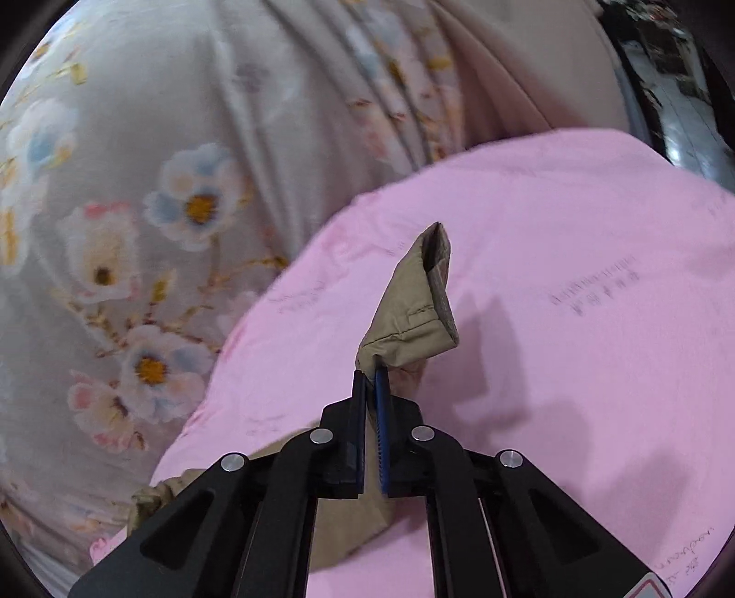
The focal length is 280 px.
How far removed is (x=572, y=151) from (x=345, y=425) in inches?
14.92

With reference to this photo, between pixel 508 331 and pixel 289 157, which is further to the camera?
pixel 289 157

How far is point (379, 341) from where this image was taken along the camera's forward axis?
0.390 feet

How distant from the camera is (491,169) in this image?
31.2cm

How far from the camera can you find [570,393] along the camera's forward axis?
128mm

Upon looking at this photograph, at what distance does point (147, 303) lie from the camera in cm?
38.7

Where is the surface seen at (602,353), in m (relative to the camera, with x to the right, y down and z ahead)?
(0.138, 0.027, 0.125)

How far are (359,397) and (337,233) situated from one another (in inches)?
15.07

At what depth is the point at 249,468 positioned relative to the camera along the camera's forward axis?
0.06 meters

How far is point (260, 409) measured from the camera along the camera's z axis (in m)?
0.31

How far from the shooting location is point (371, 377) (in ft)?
0.39

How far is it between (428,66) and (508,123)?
239 millimetres

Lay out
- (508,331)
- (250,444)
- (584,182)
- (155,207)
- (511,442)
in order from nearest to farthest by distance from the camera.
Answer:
(511,442)
(508,331)
(584,182)
(250,444)
(155,207)

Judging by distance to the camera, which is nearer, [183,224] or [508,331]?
[508,331]

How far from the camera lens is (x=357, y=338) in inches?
11.30

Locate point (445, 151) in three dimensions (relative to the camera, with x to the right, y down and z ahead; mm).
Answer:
(160, -329, 519)

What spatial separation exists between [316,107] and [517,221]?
15.77 inches
